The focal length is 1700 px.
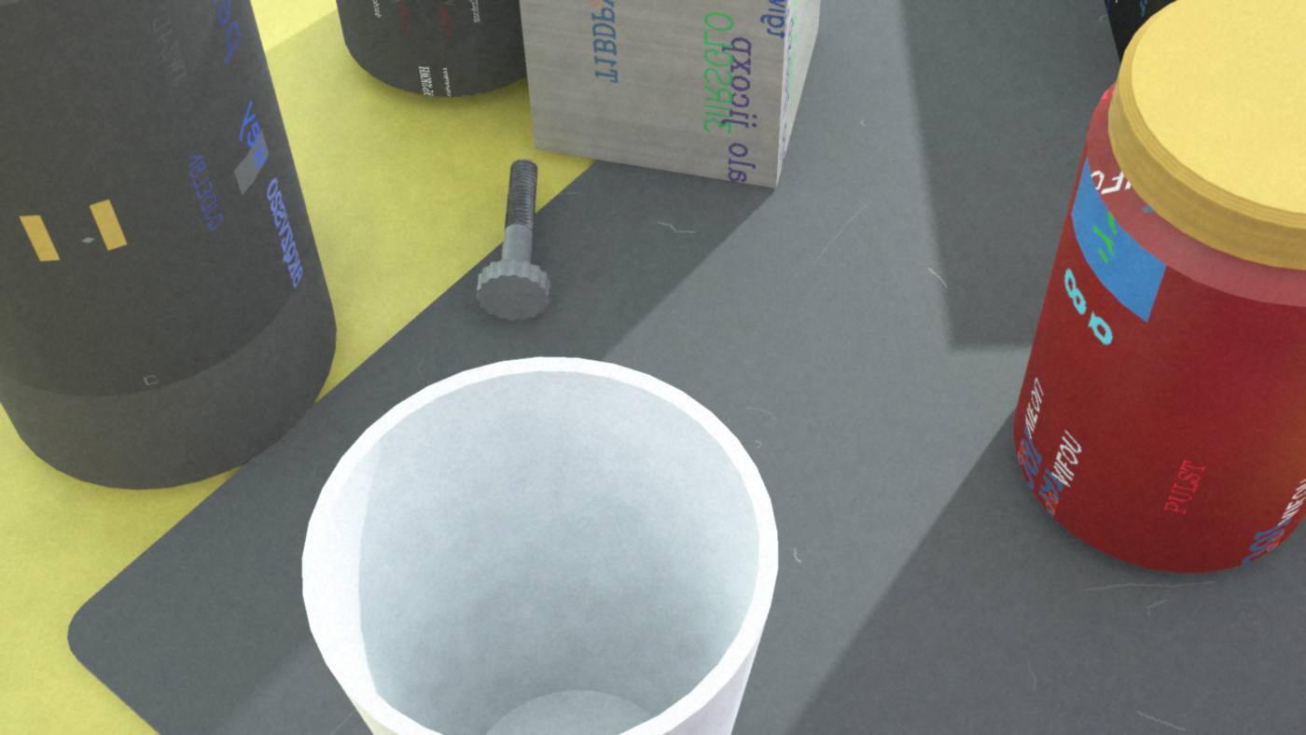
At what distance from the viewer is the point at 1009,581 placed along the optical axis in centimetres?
40.7

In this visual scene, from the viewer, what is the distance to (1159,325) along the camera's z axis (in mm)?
340

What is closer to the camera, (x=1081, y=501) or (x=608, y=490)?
(x=608, y=490)

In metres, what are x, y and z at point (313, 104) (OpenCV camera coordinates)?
(-0.102, -0.079, 0.512)

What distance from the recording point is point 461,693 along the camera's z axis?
0.364 metres

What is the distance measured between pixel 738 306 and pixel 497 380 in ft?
0.519

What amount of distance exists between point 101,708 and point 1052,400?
23.0cm

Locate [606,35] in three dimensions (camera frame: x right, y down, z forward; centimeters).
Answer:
(-1.2, -8.8, 45.2)

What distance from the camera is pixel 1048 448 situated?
0.398 metres

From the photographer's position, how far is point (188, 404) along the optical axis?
1.329 ft

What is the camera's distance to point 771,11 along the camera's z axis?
17.02 inches

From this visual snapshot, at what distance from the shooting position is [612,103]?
0.472m

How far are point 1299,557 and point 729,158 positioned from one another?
183 mm

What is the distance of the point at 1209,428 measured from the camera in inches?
13.97

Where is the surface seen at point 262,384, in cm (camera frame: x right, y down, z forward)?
(-9.6, 0.4, 41.7)

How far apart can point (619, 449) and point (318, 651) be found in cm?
11.7

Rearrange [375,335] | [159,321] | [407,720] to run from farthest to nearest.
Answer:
1. [375,335]
2. [159,321]
3. [407,720]

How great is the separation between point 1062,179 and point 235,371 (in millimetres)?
236

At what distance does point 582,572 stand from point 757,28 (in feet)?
0.524

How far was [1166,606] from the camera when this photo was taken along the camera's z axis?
1.318 feet

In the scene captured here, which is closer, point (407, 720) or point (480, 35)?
point (407, 720)

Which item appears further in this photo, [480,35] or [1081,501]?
[480,35]

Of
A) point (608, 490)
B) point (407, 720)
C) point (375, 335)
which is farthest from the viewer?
point (375, 335)
